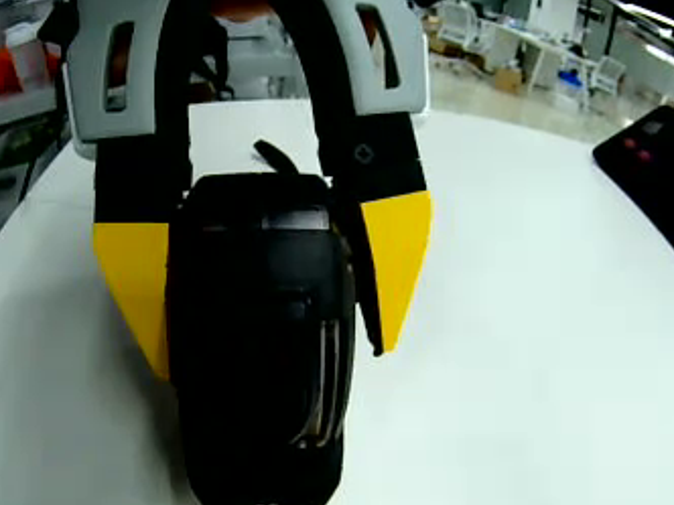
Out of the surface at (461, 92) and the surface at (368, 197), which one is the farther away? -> the surface at (461, 92)
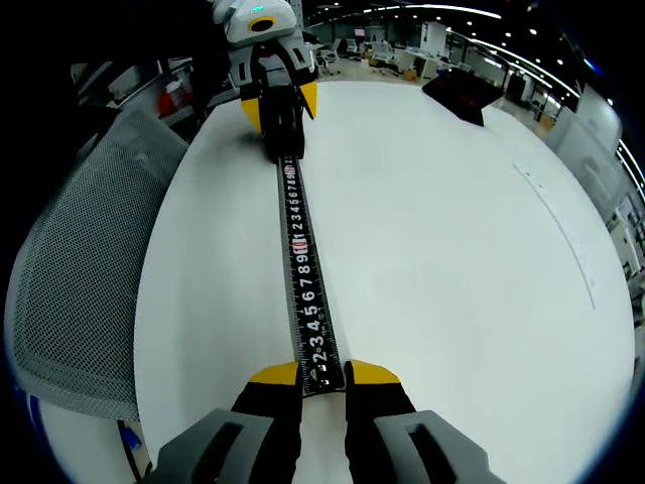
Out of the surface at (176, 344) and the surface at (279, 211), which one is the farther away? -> the surface at (279, 211)
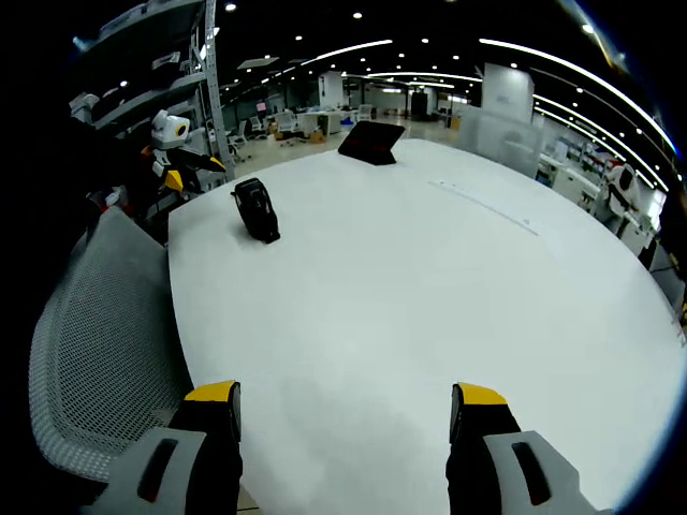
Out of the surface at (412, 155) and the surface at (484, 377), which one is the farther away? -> the surface at (412, 155)
